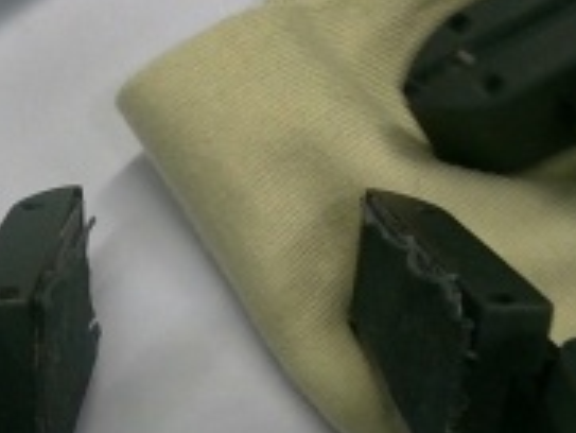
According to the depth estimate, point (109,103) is 128 mm from the camera.
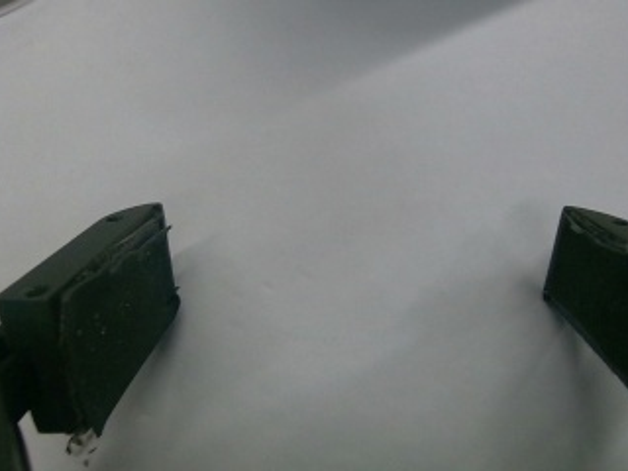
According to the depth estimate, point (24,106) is 124 mm from the camera.
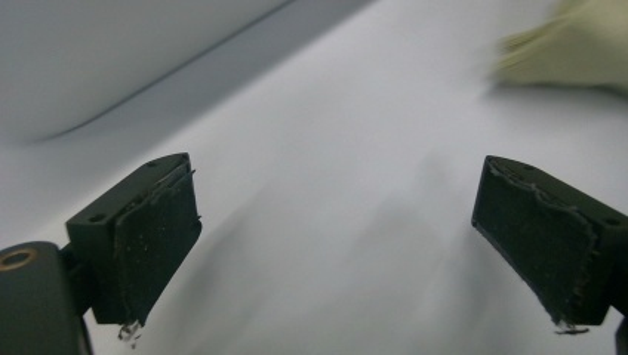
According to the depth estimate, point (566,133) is 130 mm from the camera.
